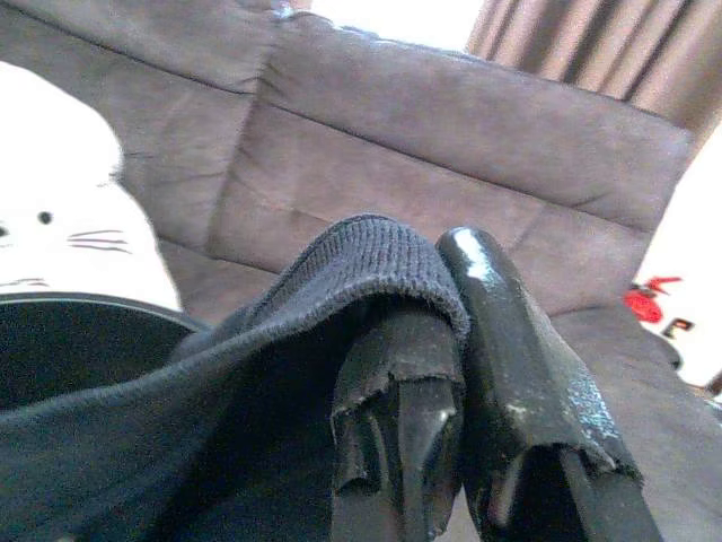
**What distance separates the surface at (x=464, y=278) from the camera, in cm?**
That's 7.5 cm.

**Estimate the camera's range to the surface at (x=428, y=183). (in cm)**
87.9 cm from the camera.

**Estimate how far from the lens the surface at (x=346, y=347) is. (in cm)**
About 6.9 cm.

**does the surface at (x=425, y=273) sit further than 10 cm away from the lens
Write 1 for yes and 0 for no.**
0

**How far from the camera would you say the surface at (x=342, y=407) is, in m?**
Roughly 0.059 m from the viewpoint.

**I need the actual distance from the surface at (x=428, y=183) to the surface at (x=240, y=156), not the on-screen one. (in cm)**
About 36.9 cm, straight-line.

